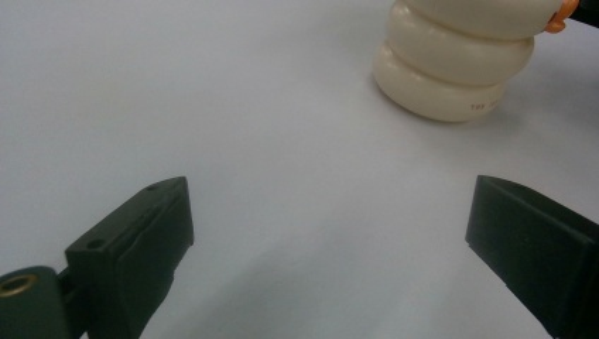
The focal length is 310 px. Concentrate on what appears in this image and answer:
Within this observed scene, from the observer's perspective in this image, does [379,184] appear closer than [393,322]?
No

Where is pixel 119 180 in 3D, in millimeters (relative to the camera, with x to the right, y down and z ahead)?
(-95, 5, 160)

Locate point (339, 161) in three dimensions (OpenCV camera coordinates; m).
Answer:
(0.025, -0.005, 0.191)

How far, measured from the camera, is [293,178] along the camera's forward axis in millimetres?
177

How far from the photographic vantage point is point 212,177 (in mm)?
170

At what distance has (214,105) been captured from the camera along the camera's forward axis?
21.1cm

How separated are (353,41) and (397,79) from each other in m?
0.108

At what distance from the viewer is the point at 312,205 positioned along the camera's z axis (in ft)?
0.546

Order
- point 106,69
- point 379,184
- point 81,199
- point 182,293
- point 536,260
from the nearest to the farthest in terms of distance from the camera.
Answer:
point 536,260 → point 182,293 → point 81,199 → point 379,184 → point 106,69

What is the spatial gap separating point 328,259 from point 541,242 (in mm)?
96

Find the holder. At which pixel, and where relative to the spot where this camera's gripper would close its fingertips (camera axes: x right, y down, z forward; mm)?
(458, 64), offset (90, -74, 77)

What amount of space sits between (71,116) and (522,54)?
0.283m

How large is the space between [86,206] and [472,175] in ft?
0.730

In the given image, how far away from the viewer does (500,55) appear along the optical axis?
186mm

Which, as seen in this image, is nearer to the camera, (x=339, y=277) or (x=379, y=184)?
(x=339, y=277)

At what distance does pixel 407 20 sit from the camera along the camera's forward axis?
7.79 inches

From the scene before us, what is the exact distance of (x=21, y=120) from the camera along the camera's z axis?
178 millimetres

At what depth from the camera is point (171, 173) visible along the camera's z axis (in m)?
0.168
